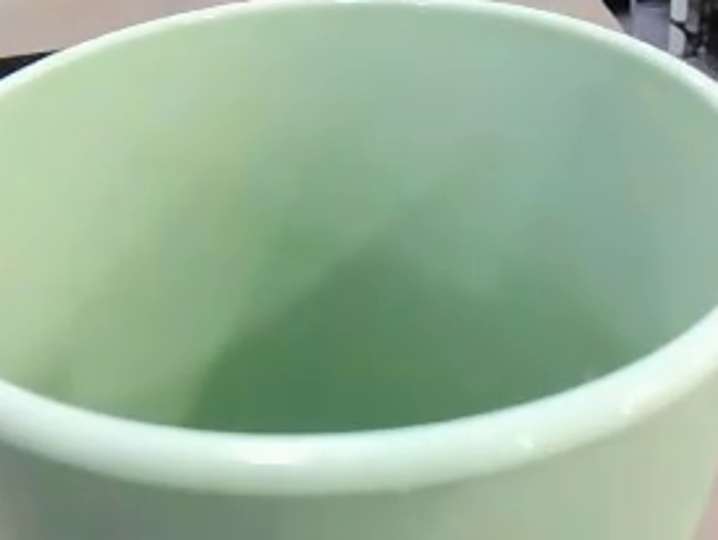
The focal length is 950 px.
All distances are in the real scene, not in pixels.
dist point (457, 72) to point (436, 494) = 6.9 cm
point (462, 69) depth = 11.2 cm
far object point (436, 494) vs point (124, 399) = point (124, 399)
point (176, 132) camera depth = 11.3 cm
estimated 3D distance, point (124, 399) to point (462, 69) = 6.1 cm
point (457, 72) depth from viewpoint = 11.2 cm
point (140, 11) or point (496, 376) in front = point (496, 376)
